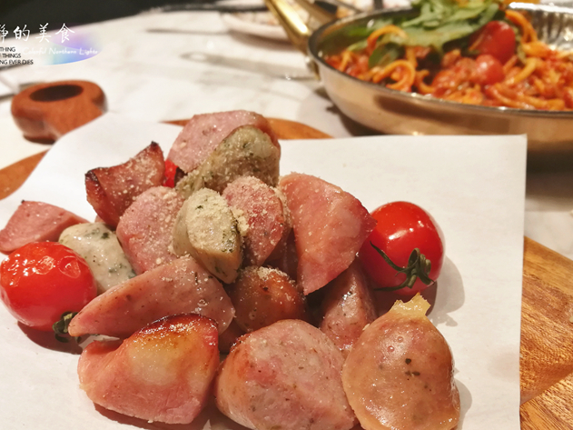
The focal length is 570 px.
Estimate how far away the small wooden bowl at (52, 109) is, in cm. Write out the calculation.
Endpoints: (17, 126), (96, 84)
Actual size: about 6.0 cm
Size in the image = sqrt((96 - 17)^2 + (126 - 84)^2) = 89 px
Distance from the camera = focal length * actual size / size in the image = 570 * 6.0 / 89 = 38.4 cm
